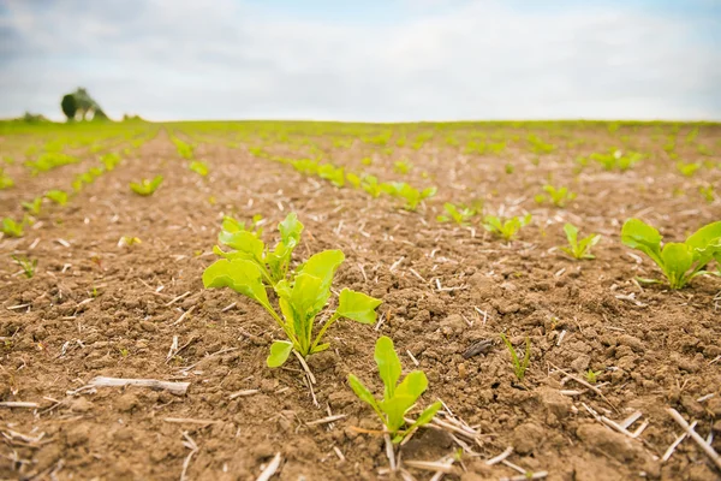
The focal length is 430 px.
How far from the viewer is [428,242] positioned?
330cm

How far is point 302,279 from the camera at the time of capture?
1737 millimetres

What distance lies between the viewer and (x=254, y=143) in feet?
41.8

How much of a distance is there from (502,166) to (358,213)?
4905 millimetres

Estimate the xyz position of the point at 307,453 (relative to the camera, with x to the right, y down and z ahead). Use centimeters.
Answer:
(-19, 78, 155)

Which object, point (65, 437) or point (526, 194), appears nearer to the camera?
point (65, 437)

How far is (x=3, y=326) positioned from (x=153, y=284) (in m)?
0.77

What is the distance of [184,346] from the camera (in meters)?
2.15

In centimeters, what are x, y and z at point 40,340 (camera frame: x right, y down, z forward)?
(-167, 52, 222)

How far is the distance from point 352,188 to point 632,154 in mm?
6326

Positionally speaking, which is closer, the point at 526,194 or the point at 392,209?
the point at 392,209

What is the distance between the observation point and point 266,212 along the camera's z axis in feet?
13.9

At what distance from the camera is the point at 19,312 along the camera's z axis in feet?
8.21

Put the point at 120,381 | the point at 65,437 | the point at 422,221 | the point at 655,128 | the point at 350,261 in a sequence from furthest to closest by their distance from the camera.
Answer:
the point at 655,128 → the point at 422,221 → the point at 350,261 → the point at 120,381 → the point at 65,437

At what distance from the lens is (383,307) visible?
2.40 m

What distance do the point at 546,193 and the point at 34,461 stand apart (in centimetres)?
579

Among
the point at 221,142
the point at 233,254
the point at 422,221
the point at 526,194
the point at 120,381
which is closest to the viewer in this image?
the point at 120,381

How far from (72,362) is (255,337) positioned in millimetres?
858

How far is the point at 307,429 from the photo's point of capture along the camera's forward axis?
65.2 inches

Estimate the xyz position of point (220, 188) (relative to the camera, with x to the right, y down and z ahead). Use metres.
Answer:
(-1.82, -0.68, 5.55)

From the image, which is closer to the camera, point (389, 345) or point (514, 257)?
point (389, 345)

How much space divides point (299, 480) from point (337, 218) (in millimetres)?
2686

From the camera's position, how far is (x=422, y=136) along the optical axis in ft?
45.6
